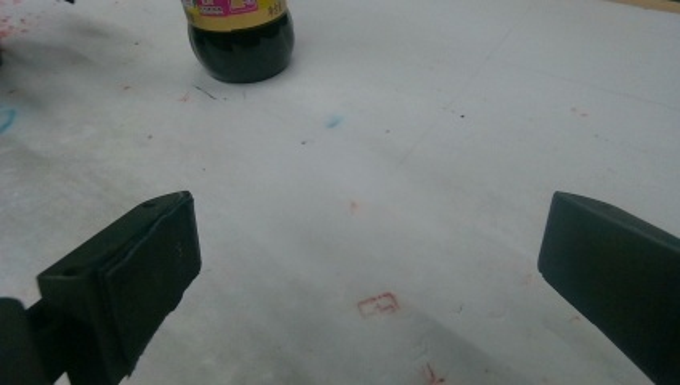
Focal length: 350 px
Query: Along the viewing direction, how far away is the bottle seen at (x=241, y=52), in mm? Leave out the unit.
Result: 208
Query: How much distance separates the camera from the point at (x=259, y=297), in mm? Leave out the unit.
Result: 130
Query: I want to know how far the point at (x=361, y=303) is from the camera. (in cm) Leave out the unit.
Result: 12.8
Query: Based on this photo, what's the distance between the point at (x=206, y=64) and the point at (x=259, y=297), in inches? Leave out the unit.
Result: 6.3
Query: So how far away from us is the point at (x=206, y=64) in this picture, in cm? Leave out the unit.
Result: 22.0
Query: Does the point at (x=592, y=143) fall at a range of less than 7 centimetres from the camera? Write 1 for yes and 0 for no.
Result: 0
